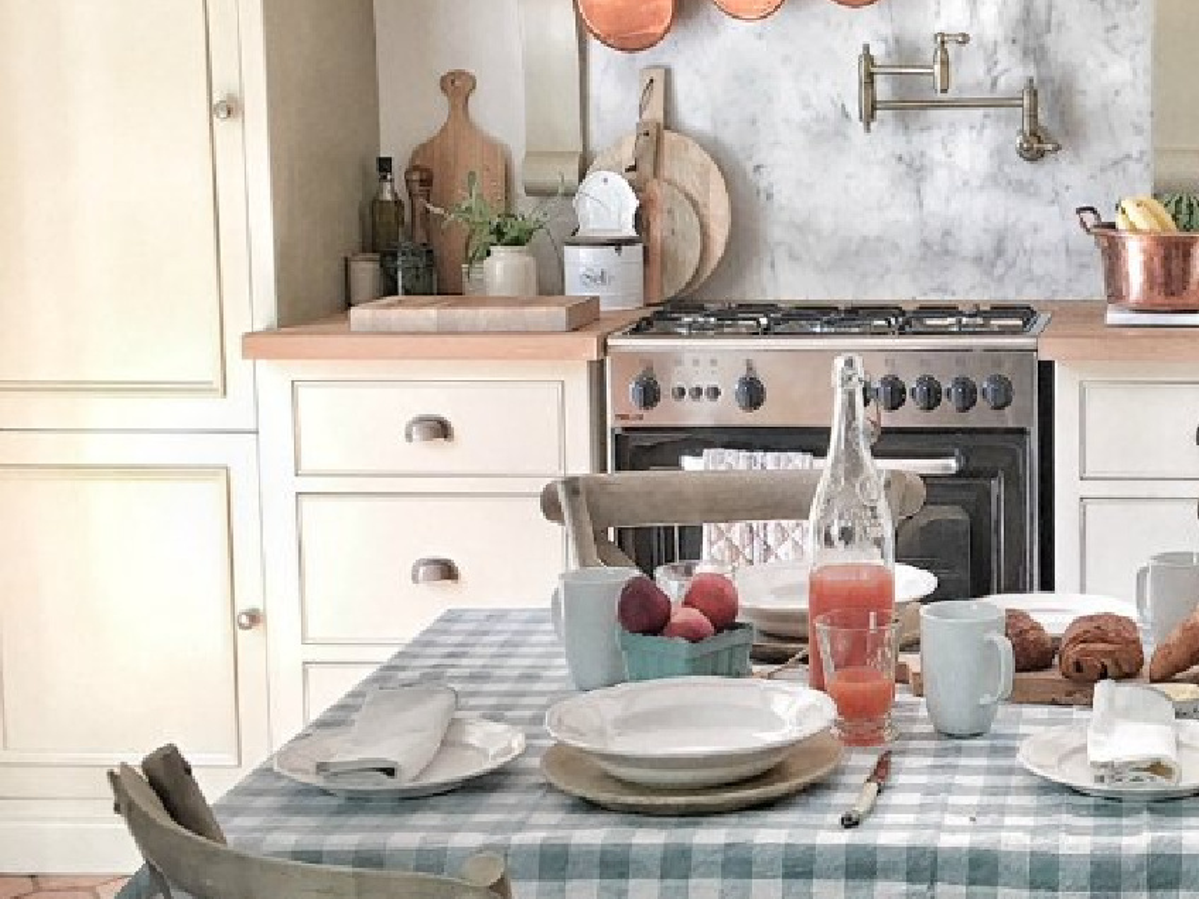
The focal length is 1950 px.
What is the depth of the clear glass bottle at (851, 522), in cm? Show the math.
Edges: (853, 357), (822, 688)
True size across the line of sight ≈ 32.1 cm
Size in pixels = √((853 - 822)² + (688 - 357)²) = 332 px
Distance = focal length · true size / size in pixels = 1950 · 32.1 / 332 = 188.5 cm
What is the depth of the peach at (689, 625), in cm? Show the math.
Edges: (668, 620), (715, 631)
True size across the line of sight ≈ 4.5 cm
Size in pixels = √((715 - 668)² + (631 - 620)²) = 48 px
Distance = focal length · true size / size in pixels = 1950 · 4.5 / 48 = 182.8 cm
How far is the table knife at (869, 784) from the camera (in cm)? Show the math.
Edges: (891, 752), (844, 829)
True size across the line of sight ≈ 7.1 cm
Size in pixels = √((891 - 844)² + (829 - 752)²) = 90 px
Distance = focal length · true size / size in pixels = 1950 · 7.1 / 90 = 153.8 cm
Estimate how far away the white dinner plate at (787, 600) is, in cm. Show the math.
Edges: (737, 587), (937, 587)
True size across the line of sight ≈ 21.4 cm
Size in pixels = 937 - 737 = 200 px
Distance = focal length · true size / size in pixels = 1950 · 21.4 / 200 = 208.7 cm
